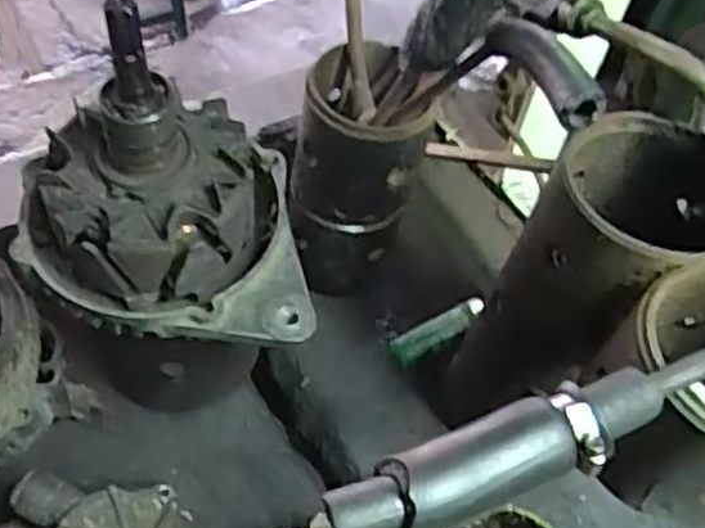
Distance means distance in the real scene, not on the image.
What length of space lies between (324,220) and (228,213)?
6.13 inches

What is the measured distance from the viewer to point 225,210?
37.6cm

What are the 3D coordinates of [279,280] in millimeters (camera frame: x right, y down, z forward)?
(-37, 8, 406)

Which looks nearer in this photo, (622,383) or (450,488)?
(450,488)

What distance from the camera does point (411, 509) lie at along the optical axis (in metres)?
0.26

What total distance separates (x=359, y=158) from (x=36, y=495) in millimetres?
267

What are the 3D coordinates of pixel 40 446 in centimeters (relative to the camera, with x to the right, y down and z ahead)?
(-20.5, 12.0, 51.5)

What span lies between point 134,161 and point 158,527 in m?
0.21

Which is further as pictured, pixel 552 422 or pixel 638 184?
pixel 638 184

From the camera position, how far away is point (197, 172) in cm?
38.0

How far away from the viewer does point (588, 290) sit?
1.274 ft

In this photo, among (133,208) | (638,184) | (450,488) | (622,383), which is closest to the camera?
(450,488)

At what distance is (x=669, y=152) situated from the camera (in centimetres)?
41.7

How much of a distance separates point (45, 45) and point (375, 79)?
7.551ft

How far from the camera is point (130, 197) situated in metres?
0.37

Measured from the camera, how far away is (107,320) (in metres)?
0.39

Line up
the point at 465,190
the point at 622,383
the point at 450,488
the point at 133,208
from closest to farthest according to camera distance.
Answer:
the point at 450,488 < the point at 622,383 < the point at 133,208 < the point at 465,190

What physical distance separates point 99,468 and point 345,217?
229 millimetres

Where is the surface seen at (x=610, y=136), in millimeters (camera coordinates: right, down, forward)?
(125, -63, 409)

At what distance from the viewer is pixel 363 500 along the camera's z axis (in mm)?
268

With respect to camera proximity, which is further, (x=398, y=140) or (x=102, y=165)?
(x=398, y=140)

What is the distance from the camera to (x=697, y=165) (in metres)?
0.42

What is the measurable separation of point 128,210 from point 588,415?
22.0 cm
